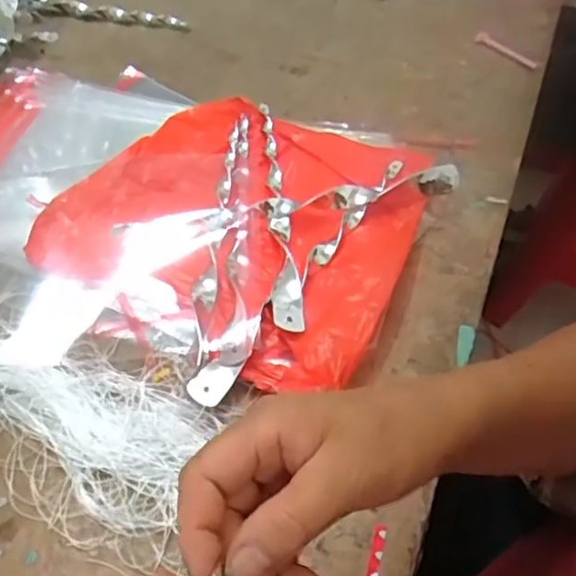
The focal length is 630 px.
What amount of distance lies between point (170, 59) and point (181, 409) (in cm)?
50.2

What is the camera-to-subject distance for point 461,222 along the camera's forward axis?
568 millimetres

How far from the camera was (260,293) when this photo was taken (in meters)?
0.489

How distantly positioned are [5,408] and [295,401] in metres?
0.246

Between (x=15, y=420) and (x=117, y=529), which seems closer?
(x=117, y=529)

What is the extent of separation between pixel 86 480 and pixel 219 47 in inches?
22.21

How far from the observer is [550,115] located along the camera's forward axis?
3.749 ft

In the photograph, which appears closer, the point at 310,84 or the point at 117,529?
the point at 117,529

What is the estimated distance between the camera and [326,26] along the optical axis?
2.552 ft

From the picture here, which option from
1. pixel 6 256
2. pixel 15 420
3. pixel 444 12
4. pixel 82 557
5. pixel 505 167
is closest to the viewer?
pixel 82 557

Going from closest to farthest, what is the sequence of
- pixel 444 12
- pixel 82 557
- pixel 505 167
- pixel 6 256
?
pixel 82 557 → pixel 6 256 → pixel 505 167 → pixel 444 12

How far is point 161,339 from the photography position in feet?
1.531

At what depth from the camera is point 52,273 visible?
1.584 feet

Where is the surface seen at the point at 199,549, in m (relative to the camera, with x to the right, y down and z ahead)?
(-0.033, 0.098, 0.233)

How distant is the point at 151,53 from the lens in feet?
2.502

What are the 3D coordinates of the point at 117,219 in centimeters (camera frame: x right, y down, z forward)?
(-14.9, -5.9, 53.5)

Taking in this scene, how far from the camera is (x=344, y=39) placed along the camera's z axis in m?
0.755

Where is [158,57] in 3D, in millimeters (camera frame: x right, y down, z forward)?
(-160, -281, 763)

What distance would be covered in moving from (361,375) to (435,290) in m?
0.106

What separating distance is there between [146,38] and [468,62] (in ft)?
1.263

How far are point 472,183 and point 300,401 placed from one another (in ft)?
1.284

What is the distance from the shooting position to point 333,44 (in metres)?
0.754

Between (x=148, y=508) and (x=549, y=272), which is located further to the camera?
(x=549, y=272)
